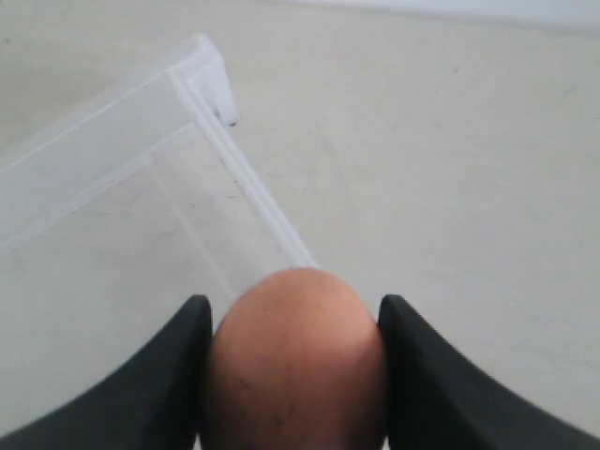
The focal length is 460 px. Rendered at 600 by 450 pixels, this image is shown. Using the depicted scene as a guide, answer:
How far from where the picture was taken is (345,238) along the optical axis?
262 millimetres

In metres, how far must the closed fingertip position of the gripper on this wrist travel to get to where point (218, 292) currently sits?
0.145

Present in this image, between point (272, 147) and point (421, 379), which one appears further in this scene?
point (272, 147)

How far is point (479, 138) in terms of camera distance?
0.272 m

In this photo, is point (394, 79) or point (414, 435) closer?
point (414, 435)

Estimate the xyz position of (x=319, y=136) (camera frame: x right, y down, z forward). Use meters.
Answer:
(0.012, -0.042, 0.276)

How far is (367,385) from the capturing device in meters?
0.093

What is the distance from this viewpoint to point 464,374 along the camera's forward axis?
82mm

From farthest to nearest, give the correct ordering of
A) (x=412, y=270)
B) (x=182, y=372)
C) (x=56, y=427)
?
(x=412, y=270) > (x=182, y=372) > (x=56, y=427)

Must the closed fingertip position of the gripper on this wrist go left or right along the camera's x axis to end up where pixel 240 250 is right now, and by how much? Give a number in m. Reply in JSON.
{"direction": "left", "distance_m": 0.033}

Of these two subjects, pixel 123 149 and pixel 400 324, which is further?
pixel 123 149

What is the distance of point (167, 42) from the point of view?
0.291 metres

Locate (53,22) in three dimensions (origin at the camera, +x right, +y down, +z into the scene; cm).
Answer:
(-15.6, -11.7, 29.8)

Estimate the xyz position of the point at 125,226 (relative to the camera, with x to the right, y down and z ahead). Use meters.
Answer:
(-0.100, 0.012, 0.268)

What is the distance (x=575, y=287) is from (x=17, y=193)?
1.051ft

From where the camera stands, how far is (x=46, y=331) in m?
0.256

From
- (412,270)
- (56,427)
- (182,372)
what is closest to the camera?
(56,427)

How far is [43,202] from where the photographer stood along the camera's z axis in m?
0.273

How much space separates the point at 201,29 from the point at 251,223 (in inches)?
5.08

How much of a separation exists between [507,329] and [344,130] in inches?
5.60

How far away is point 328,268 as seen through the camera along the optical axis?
25.9 centimetres

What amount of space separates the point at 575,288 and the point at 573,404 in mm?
60

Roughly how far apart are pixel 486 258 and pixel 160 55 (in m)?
0.228

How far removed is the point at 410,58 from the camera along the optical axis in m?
0.284

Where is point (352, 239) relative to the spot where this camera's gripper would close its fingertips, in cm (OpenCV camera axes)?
(3.1, -1.3, 14.2)

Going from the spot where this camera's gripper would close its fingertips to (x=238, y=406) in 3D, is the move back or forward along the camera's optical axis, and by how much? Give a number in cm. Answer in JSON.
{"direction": "back", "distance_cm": 3.1}

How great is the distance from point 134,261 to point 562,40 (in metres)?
0.285
